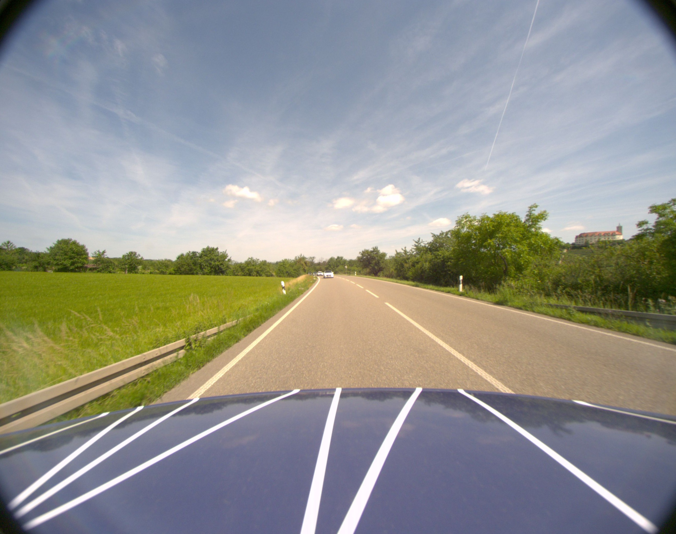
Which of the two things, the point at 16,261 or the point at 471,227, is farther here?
the point at 16,261

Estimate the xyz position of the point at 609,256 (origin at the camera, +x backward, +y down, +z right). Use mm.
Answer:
(-8962, -495, 10196)

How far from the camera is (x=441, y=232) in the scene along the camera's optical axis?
39.0 m

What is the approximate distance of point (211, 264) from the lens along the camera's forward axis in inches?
2756

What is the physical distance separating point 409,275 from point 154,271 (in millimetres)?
68666

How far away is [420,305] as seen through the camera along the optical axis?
988 centimetres

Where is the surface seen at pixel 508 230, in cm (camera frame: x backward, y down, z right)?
(-1367, -226, 975)

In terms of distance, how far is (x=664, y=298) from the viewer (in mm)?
6836

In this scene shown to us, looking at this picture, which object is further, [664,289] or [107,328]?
[107,328]

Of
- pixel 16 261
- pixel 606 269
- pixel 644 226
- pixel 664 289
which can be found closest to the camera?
pixel 664 289

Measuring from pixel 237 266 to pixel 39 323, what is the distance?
218 feet

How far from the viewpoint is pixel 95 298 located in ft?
63.6

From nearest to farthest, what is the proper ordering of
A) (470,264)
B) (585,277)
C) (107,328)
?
(585,277), (107,328), (470,264)

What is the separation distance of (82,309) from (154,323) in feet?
24.7

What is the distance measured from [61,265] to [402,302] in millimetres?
79269

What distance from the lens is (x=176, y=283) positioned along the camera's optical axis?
3347 centimetres

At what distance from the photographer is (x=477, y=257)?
16.1 metres

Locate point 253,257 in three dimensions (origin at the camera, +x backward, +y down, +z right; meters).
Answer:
(-78.35, -3.92, -28.36)

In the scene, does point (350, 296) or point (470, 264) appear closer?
point (350, 296)

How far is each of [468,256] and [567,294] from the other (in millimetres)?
7087

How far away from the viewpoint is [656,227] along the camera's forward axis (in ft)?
65.1

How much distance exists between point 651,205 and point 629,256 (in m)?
20.2

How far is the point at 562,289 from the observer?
9.73 metres
